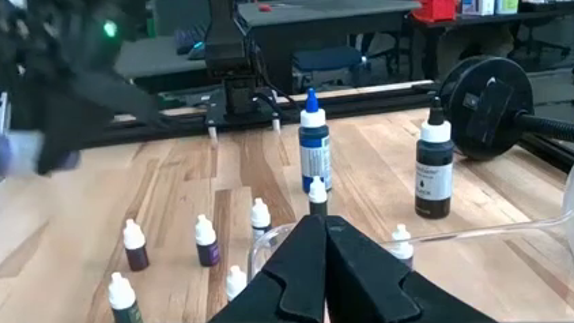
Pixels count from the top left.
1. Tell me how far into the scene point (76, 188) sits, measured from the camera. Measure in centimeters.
59.0
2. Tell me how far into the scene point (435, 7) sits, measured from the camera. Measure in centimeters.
225.3
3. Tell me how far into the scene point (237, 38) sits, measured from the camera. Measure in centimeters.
67.8
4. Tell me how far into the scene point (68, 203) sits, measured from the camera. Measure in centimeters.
54.8
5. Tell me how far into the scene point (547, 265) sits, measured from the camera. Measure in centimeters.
36.7
